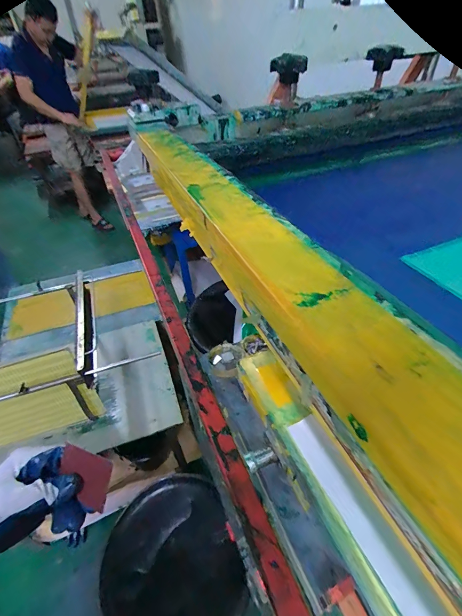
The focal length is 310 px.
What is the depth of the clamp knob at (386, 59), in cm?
42.0
